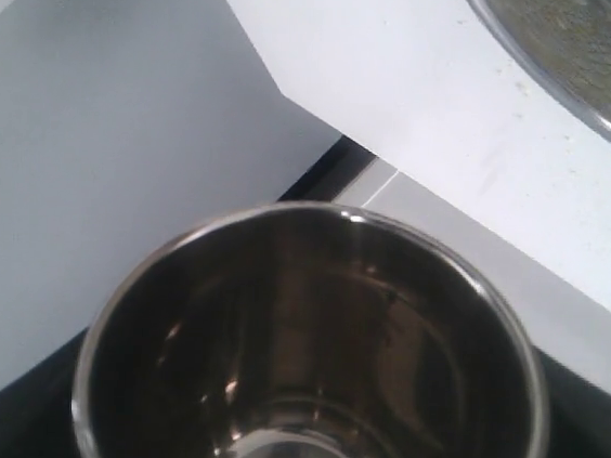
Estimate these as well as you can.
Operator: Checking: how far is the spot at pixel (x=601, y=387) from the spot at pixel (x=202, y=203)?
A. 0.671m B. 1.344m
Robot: A. 0.671m
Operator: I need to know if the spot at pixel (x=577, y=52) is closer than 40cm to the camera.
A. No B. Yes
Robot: B. Yes
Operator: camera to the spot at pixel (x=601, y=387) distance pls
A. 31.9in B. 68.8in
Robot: A. 31.9in
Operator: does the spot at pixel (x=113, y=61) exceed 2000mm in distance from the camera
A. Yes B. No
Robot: B. No
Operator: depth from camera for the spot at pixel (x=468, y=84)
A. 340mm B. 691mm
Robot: A. 340mm
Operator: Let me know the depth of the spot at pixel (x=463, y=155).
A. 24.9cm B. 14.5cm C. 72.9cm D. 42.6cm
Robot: D. 42.6cm
